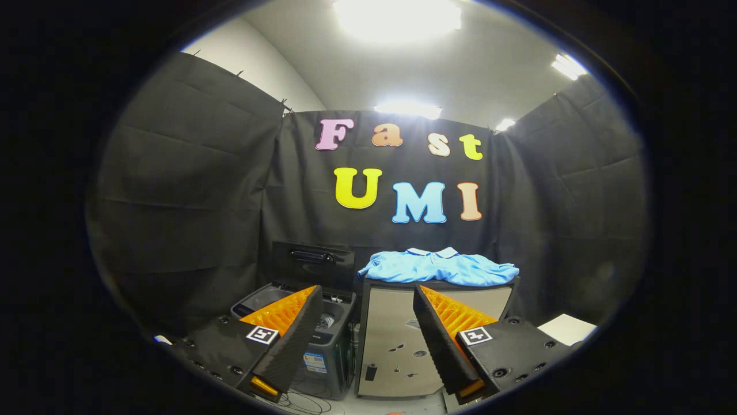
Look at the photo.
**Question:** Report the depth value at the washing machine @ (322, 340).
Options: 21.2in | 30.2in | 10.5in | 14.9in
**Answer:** 14.9in

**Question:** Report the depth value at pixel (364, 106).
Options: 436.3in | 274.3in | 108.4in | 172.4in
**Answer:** 108.4in

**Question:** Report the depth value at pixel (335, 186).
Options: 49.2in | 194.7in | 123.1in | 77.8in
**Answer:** 49.2in

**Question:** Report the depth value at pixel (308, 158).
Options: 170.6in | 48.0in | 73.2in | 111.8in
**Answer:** 48.0in

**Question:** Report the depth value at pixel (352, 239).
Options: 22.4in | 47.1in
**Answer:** 47.1in

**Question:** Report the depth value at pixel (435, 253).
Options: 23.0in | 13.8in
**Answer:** 23.0in

